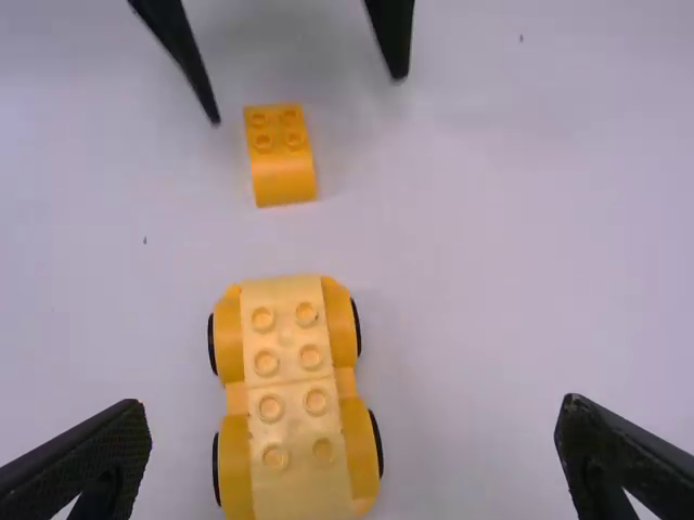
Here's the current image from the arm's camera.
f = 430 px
**Which of the yellow wheeled car seen at (292,402) and the surface at (330,101) is at the front, depth-wise?**
The yellow wheeled car seen at (292,402).

**Guess how far the surface at (359,242) is from the lens. Give it in millimeters.**
221 millimetres.

**Report the point-to-point distance between the yellow wheeled car seen at (292,402) and the surface at (394,459). Give it in millimeters.**
61 millimetres.

**What distance separates the surface at (553,403) from the surface at (359,242) in millimeters?**
120 millimetres.

**Work out how far the surface at (304,428) is from the camera's viewpoint. Give it in millimeters.**
143 millimetres.

**distance from camera to the surface at (553,403) in millimeters?**
196 millimetres.

**What is the depth value of the surface at (441,291) in millimeters?**
214 millimetres.

